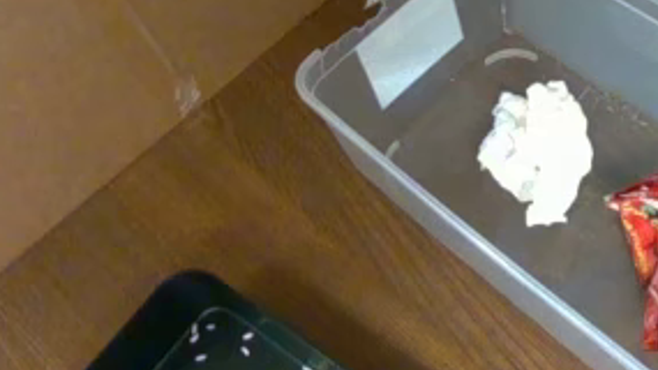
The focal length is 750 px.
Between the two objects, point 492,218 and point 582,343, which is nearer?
point 582,343

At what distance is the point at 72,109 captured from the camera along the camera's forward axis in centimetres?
54.1

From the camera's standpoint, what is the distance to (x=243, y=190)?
0.56 m

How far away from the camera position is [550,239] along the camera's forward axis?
1.513ft

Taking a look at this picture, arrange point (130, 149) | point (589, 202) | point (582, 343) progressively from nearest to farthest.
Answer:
point (582, 343) < point (589, 202) < point (130, 149)

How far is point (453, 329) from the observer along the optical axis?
45.4cm

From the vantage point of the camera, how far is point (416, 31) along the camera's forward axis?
1.695 feet

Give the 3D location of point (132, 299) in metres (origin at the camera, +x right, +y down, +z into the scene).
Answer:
(-0.127, 0.078, 0.534)

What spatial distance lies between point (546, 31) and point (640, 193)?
0.15 meters

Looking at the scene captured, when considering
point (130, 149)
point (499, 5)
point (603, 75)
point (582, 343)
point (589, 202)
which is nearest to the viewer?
point (582, 343)

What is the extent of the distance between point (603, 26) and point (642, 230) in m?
0.14

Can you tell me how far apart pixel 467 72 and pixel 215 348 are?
260 millimetres

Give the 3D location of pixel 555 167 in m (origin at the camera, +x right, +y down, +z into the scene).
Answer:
(0.144, -0.012, 0.465)

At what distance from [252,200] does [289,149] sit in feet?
0.15

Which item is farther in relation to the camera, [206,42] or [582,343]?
[206,42]

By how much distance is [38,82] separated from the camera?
0.52m

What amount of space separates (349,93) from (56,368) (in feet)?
0.85

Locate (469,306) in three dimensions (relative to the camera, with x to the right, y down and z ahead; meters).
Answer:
(0.088, 0.075, 0.459)

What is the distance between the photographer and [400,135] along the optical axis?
21.25 inches

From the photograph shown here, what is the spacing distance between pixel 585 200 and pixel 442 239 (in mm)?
97

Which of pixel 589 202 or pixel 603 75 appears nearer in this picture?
pixel 589 202

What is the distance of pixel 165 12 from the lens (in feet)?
1.78

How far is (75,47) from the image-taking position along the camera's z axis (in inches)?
20.36
